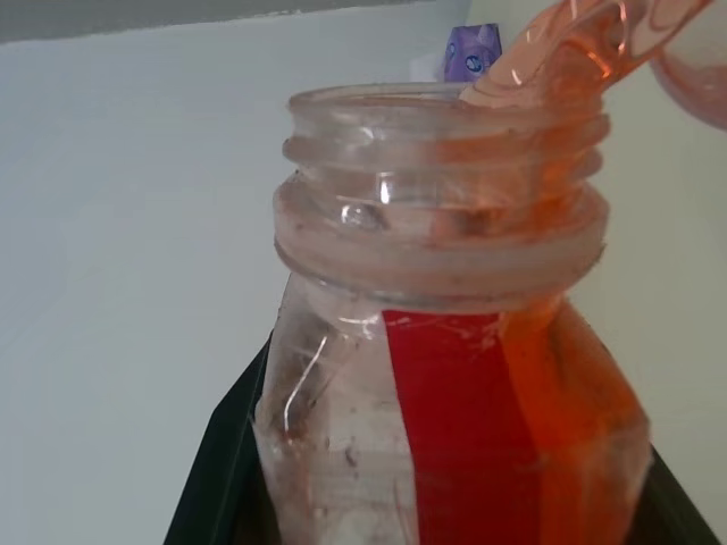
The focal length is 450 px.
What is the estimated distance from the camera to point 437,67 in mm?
654

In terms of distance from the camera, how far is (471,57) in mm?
607

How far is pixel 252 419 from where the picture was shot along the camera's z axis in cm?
7.0

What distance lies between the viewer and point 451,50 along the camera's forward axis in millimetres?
627

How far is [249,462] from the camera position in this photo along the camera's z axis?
64 mm

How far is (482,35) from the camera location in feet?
2.004

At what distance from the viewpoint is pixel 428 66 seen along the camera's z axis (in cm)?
65.9

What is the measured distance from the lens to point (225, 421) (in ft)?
0.230

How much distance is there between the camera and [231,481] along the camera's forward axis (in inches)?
2.41
